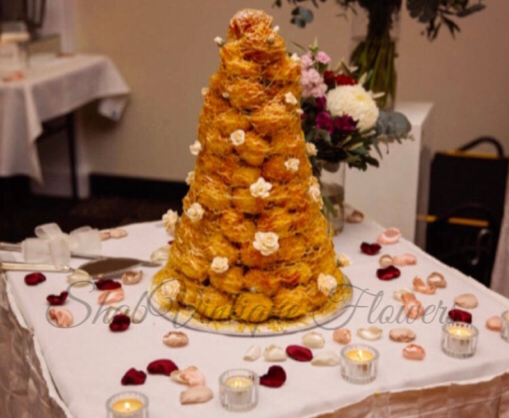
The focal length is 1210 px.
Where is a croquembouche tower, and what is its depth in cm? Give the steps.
Position in the image: (252, 194)
Endpoints: (249, 322), (252, 9)
Size in the image = sqrt((252 - 249)^2 + (322 - 9)^2) = 313 px
Real size ≈ 48.2 cm
Distance = focal length * real size / size in the image = 1210 * 48.2 / 313 = 186.3 cm
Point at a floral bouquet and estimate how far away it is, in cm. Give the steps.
Position in the image: (343, 115)
Endpoints: (301, 56), (377, 165)
Size in the image = sqrt((377 - 301)^2 + (165 - 56)^2) = 133 px
Real size ≈ 24.1 cm
Distance = focal length * real size / size in the image = 1210 * 24.1 / 133 = 219.3 cm
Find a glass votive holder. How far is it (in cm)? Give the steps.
Position in the image: (239, 389)
Endpoints: (236, 410), (241, 368)
Size in the image = sqrt((241 - 236)^2 + (410 - 368)^2) = 42 px
Real size ≈ 5.8 cm
Distance = focal length * real size / size in the image = 1210 * 5.8 / 42 = 167.1 cm
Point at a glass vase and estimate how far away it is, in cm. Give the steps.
Position in the image: (333, 194)
Endpoints: (330, 162), (336, 234)
Size in the image = sqrt((336 - 330)^2 + (234 - 162)^2) = 72 px
Real size ≈ 13.8 cm
Distance = focal length * real size / size in the image = 1210 * 13.8 / 72 = 231.9 cm
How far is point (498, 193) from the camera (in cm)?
334.2
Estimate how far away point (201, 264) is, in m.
1.874
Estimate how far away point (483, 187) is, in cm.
338.9
